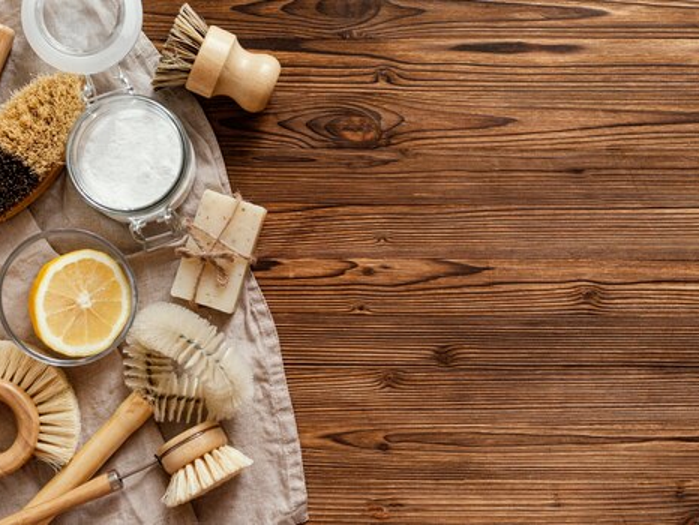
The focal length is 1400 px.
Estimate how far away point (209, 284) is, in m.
0.943
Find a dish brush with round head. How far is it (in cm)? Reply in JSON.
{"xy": [162, 387], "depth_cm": 92.5}
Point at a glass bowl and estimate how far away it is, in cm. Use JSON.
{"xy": [26, 276], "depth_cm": 93.7}
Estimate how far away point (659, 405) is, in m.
0.970
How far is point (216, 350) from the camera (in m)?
0.932
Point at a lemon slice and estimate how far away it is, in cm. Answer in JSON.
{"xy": [80, 303], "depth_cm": 91.5}
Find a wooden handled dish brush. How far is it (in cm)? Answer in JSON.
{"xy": [17, 152], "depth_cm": 92.0}
